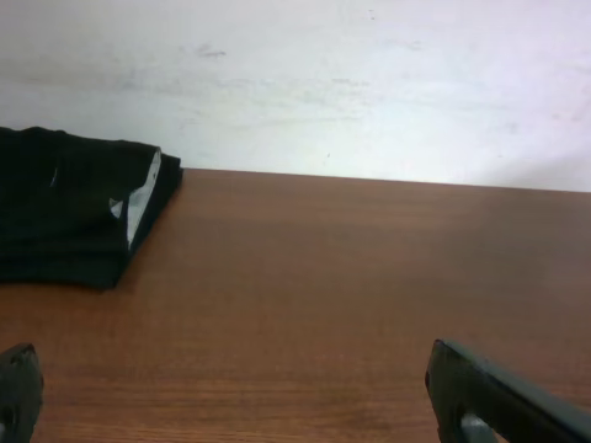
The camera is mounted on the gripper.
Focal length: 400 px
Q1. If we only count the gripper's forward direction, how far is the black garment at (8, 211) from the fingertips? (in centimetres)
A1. 28.2 cm.

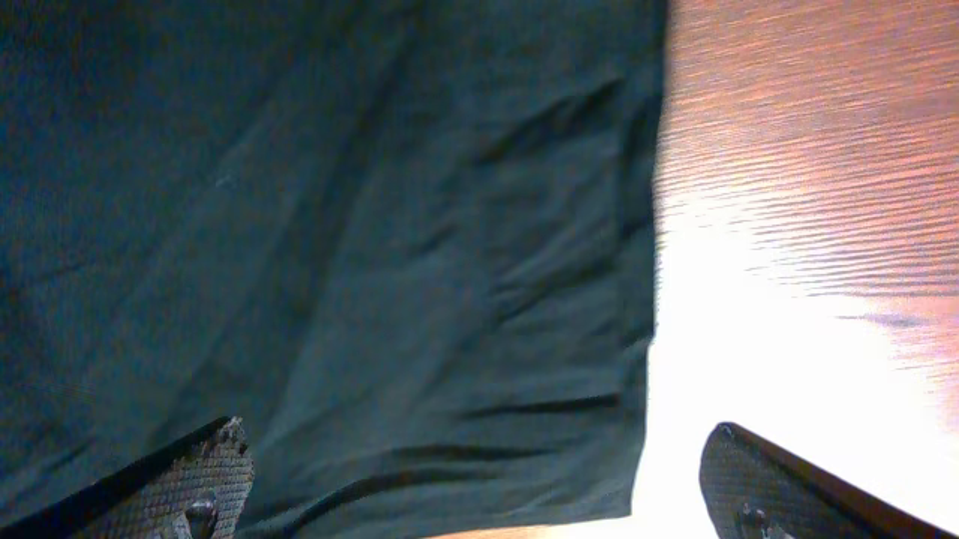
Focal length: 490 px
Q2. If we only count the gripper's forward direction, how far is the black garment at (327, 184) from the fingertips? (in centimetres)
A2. 10.5 cm.

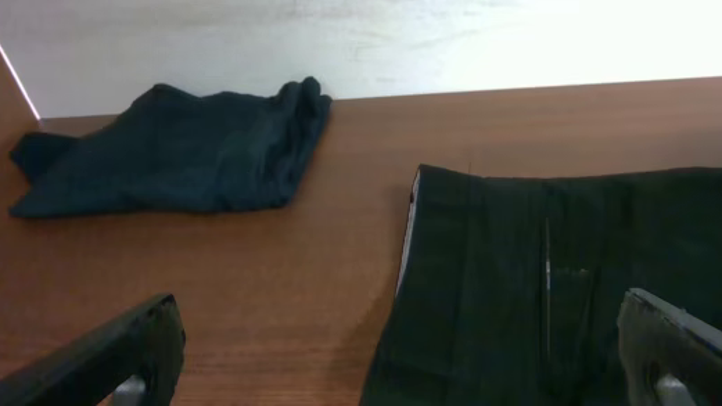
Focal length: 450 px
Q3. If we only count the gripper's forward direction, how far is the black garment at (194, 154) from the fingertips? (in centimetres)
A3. 35.8 cm.

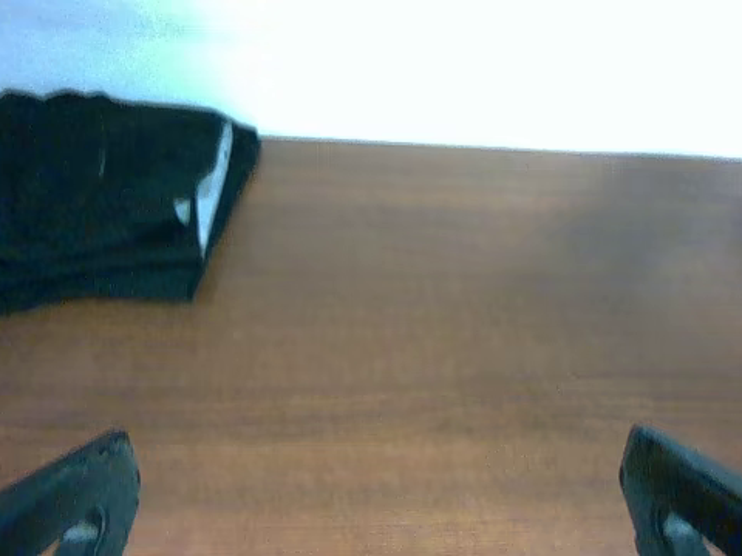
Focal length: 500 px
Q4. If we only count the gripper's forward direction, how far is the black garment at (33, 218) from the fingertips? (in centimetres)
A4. 31.9 cm.

